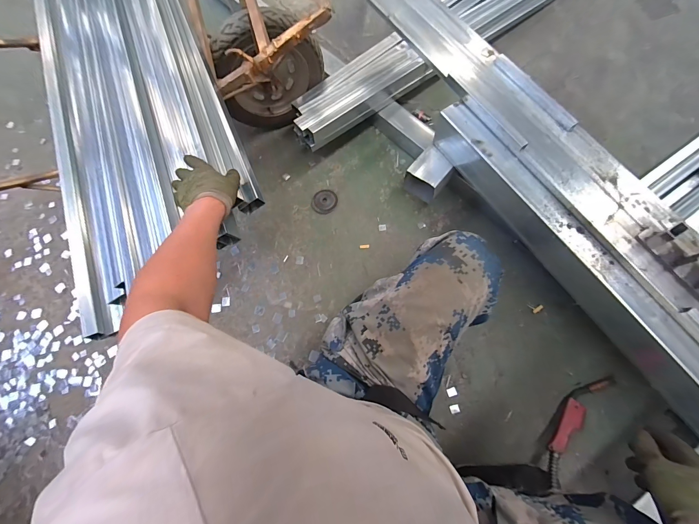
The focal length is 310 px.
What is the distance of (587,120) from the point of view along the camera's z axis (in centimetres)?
105.4

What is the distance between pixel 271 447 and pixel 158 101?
0.814 meters

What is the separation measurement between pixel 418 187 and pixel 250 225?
0.572m

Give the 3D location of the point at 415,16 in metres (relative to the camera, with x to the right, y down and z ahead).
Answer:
(0.181, -0.675, 0.841)

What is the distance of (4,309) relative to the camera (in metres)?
1.033

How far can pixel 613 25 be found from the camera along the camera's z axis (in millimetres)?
1179

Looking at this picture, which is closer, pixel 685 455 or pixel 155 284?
pixel 155 284

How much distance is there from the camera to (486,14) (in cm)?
113.0

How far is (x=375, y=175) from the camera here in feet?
3.520

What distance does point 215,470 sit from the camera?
139 millimetres

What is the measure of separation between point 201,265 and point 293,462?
0.294m

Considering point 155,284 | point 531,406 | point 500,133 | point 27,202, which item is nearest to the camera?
point 155,284

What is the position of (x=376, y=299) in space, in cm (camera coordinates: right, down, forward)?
(4.7, 6.5, 53.4)

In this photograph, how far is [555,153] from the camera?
695mm

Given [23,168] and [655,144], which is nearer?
[655,144]

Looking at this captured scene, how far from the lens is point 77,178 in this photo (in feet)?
2.396

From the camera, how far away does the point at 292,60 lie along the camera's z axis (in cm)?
102.1

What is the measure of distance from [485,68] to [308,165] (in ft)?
2.014

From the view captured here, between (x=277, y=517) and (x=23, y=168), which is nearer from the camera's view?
(x=277, y=517)

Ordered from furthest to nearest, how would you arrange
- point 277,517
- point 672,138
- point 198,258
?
point 672,138, point 198,258, point 277,517

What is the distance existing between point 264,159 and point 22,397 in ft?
3.503

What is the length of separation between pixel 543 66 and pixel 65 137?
1.515m

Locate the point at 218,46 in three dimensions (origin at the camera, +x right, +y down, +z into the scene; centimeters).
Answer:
(-36.8, -60.5, 86.0)
